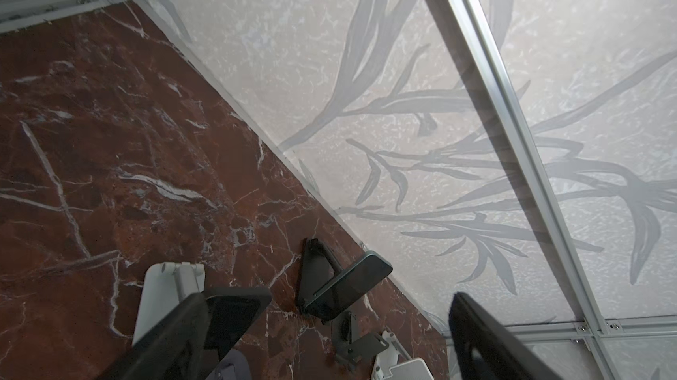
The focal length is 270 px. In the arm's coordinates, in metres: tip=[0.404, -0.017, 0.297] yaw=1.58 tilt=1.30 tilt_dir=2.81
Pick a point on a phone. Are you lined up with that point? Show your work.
Phone: at (355, 281)
Going straight down, the gripper lands at: (74, 359)
Gap right in the picture ≈ 0.285 m
Gap up in the picture ≈ 0.099 m
Picture right, in the arm's axes = (cos(yaw), sin(yaw)) = (cos(1.58), sin(1.58)) = (-0.009, 1.000)
Picture up, in the arm's axes = (-sin(yaw), cos(yaw)) = (-1.000, -0.009)
Move = gap right × picture right + gap up × picture up = 0.285 × (-0.009, 1.000) + 0.099 × (-1.000, -0.009) = (-0.102, 0.284) m
New position = tip + move = (0.404, -0.017) + (-0.102, 0.284) = (0.302, 0.267) m
Distance to move = √((-0.102)² + 0.284²) = 0.302 m
Lined up (within 0.02 m)? 0.302 ≥ 0.02, so no
